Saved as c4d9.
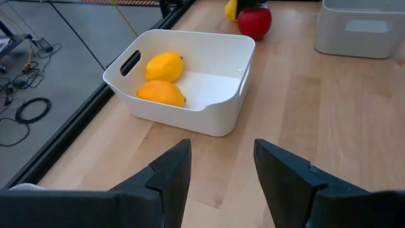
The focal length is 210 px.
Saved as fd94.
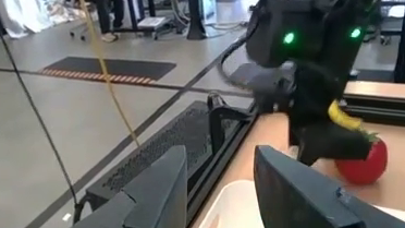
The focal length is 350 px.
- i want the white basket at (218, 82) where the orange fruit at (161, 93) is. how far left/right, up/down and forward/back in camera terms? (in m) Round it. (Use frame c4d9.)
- Left 0.09 m, down 0.03 m, back 0.06 m
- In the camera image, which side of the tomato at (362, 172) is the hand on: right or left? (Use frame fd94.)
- Left
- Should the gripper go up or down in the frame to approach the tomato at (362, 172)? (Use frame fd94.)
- Down
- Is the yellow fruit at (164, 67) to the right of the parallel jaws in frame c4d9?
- Nope
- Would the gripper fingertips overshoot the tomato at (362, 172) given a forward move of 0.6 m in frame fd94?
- Yep
